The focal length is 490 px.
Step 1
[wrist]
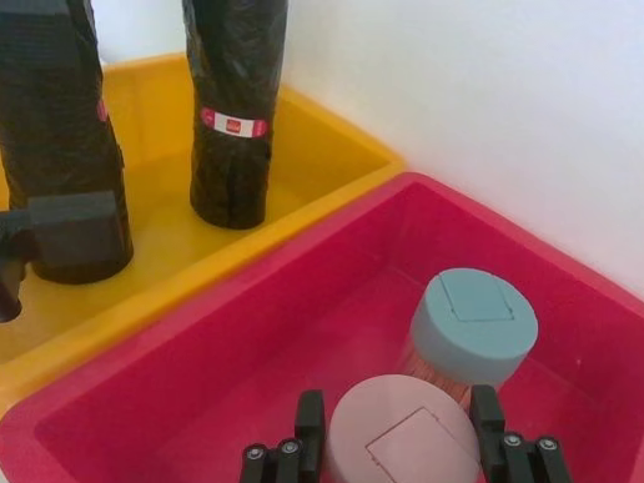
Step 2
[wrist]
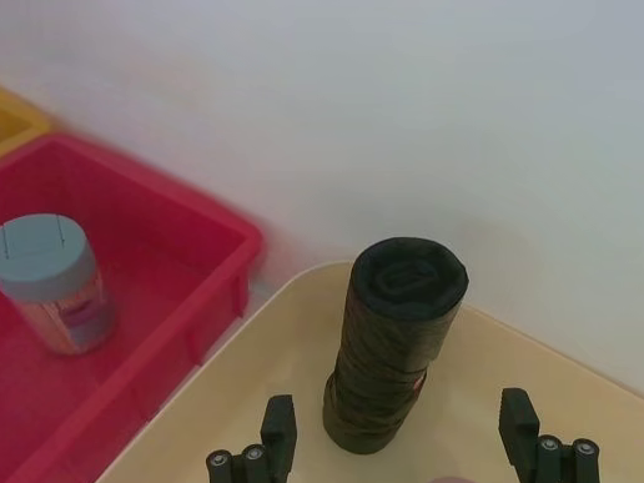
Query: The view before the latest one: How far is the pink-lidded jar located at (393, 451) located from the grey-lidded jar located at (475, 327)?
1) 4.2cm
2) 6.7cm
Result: 2)
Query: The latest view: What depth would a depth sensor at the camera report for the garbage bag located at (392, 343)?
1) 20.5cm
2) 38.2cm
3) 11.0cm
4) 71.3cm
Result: 1)
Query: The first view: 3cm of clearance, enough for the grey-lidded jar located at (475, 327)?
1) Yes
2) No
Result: 2)
